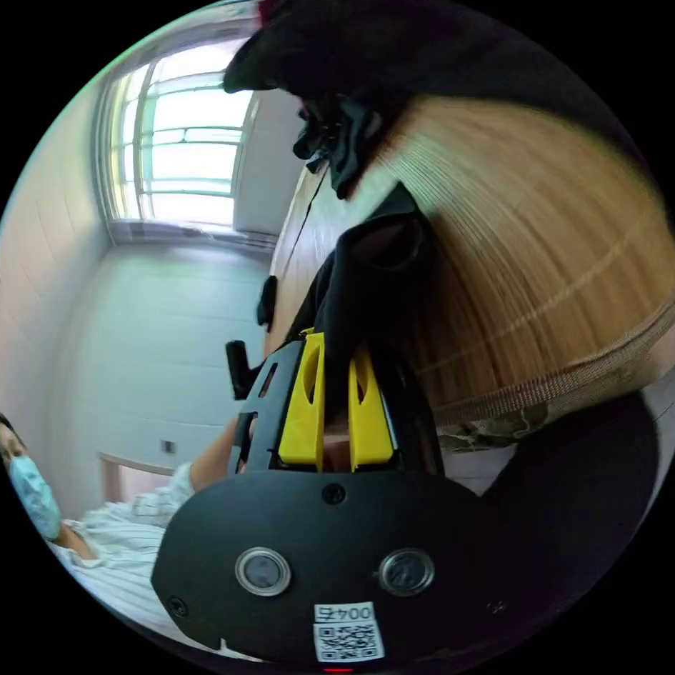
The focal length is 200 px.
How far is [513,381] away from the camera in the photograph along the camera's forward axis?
3.93 inches

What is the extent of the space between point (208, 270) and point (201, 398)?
175.7cm

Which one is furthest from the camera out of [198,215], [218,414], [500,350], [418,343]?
[198,215]

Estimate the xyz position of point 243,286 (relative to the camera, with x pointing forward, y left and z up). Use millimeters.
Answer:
(2499, 1292, 699)

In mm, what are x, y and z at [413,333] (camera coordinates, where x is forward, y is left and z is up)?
(195, -78, 5)

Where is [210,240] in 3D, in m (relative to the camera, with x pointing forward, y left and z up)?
(2.486, 1.956, 1.500)

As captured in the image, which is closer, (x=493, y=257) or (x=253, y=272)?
(x=493, y=257)

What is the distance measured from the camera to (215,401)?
70.80 inches

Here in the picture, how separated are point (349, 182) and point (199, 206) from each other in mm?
3180

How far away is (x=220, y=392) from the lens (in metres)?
1.850

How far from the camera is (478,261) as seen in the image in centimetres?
12.8

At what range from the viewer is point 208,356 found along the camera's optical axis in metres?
1.965

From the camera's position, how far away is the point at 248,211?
2.243 metres

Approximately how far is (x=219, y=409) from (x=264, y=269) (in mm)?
2005

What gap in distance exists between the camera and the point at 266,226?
2.472m

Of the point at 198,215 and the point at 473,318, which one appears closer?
the point at 473,318

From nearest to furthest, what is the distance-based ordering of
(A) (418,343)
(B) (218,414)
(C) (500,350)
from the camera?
(C) (500,350)
(A) (418,343)
(B) (218,414)

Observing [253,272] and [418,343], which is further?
[253,272]

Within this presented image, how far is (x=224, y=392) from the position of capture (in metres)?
1.859

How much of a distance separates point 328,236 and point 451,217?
0.402 metres

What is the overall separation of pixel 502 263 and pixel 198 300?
2.840m

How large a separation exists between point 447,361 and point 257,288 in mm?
2778

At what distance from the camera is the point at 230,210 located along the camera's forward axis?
7.452 ft
